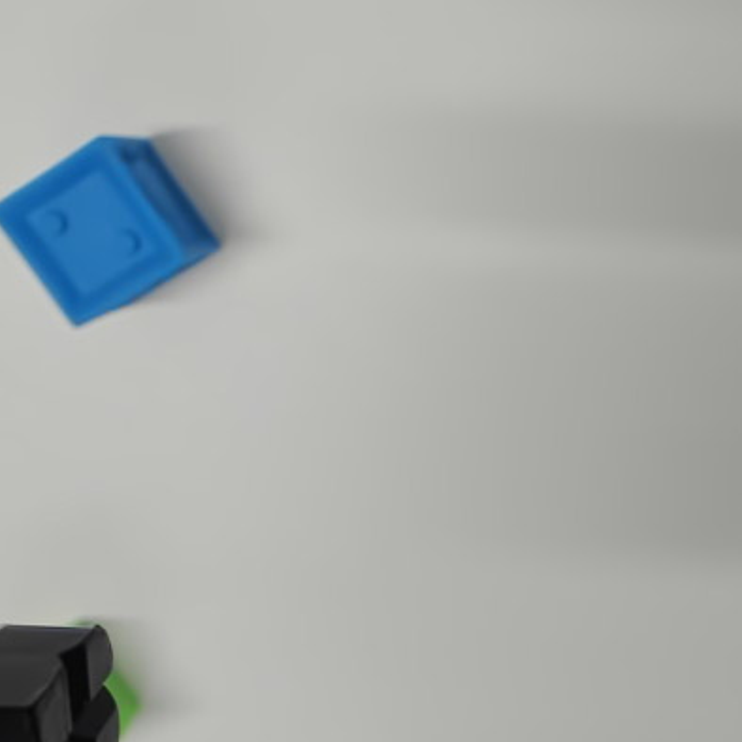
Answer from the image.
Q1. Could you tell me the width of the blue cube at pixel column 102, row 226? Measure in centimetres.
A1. about 7.1 centimetres

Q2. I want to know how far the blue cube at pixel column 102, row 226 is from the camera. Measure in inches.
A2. about 14.5 inches

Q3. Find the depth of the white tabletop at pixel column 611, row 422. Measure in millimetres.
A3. about 437 millimetres

